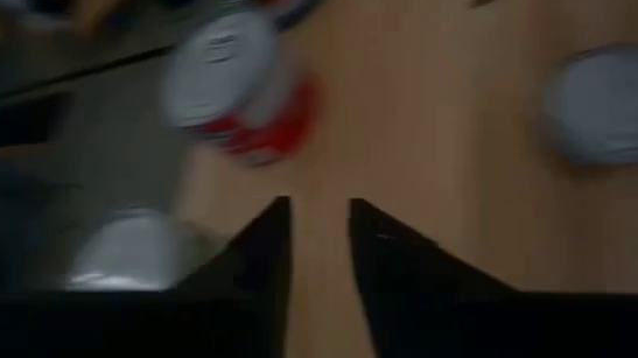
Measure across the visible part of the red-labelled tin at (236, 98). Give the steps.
Real size ≈ 7.6 cm
Edge pixels: (213, 143), (274, 28)
Size in the image = √((274 - 213)² + (143 - 28)²) = 130 px
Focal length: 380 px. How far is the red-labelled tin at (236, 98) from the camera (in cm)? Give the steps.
Depth = focal length × real size / size in the image = 380 × 7.6 / 130 = 22.2 cm
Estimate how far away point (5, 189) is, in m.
2.368
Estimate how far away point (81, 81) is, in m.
2.530
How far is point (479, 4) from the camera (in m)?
0.383
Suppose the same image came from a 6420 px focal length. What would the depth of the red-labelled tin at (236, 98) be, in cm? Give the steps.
Depth = focal length × real size / size in the image = 6420 × 7.6 / 130 = 375.3 cm
